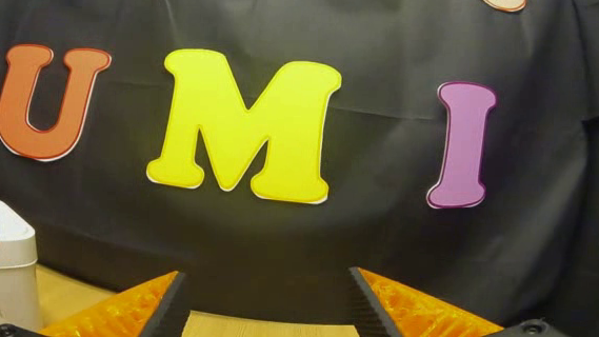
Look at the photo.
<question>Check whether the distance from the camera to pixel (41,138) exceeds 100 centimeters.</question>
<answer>no</answer>
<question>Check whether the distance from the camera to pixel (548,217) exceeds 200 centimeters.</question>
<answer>no</answer>
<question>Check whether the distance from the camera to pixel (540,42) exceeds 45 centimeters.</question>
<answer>yes</answer>
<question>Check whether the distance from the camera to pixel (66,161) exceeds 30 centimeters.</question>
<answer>yes</answer>
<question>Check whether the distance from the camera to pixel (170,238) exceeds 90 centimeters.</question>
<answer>no</answer>
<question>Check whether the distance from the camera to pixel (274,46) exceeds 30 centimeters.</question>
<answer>yes</answer>
